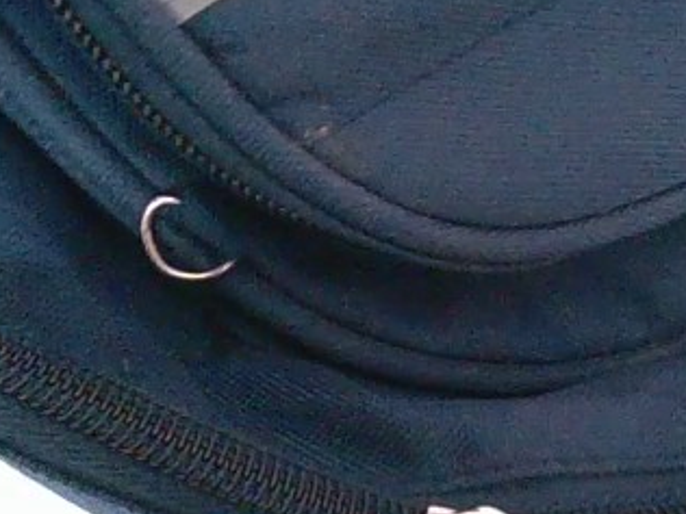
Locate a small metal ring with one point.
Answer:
(183, 237)

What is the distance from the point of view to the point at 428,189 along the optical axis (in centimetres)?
11.3

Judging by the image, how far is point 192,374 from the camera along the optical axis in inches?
4.67

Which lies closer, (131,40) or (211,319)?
(131,40)

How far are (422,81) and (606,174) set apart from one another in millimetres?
30

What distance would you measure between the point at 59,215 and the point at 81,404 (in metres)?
0.026

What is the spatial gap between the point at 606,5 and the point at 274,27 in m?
0.047

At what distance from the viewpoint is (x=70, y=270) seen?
114mm

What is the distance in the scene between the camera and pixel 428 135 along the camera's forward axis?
0.113 metres

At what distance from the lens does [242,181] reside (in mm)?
110

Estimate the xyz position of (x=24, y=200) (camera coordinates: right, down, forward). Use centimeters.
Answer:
(-4.1, -0.7, 11.3)

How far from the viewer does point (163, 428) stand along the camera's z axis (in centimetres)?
10.7

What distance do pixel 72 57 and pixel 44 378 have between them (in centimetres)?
4.0

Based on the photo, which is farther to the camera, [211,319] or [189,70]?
[211,319]

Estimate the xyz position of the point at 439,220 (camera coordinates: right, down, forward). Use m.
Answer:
(0.013, -0.005, 0.113)

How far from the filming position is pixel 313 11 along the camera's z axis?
107 millimetres

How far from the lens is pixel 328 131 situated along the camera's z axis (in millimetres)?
109
